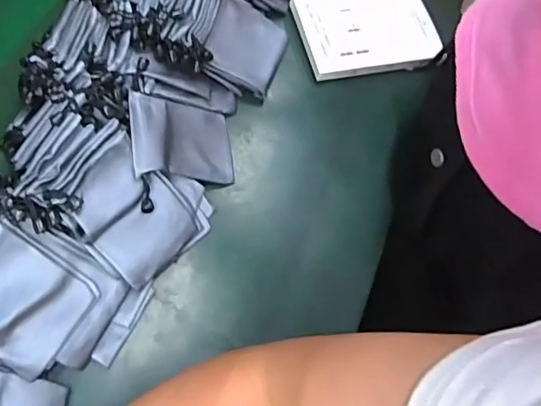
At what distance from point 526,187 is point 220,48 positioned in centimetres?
28.1

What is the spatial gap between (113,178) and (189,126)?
97mm

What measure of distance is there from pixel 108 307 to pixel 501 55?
0.337m

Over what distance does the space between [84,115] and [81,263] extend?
120 mm

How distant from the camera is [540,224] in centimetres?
35.0

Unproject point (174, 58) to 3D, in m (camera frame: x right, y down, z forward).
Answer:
(-0.090, -0.134, 0.430)

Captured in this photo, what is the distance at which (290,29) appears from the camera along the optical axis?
52.9 cm

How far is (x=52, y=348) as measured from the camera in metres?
0.351

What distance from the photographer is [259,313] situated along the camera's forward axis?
0.434 metres

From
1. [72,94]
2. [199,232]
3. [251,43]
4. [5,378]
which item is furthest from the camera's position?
[251,43]

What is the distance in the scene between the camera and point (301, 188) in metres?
0.473

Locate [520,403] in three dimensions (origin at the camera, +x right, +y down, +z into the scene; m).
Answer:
(0.088, 0.071, 0.211)

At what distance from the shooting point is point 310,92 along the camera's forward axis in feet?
1.670

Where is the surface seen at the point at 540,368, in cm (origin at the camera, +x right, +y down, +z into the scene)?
(9.8, 6.0, 21.8)

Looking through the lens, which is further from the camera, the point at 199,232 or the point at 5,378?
the point at 199,232

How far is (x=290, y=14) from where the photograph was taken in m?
0.533

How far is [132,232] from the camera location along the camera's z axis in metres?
0.389

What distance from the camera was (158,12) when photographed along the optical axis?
1.365 ft

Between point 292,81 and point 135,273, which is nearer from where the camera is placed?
point 135,273

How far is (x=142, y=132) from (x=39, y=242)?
12.1 cm

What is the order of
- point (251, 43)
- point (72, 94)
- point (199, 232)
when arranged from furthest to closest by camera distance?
point (251, 43)
point (199, 232)
point (72, 94)

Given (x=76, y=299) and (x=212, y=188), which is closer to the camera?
(x=76, y=299)

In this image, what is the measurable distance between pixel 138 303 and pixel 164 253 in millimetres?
47
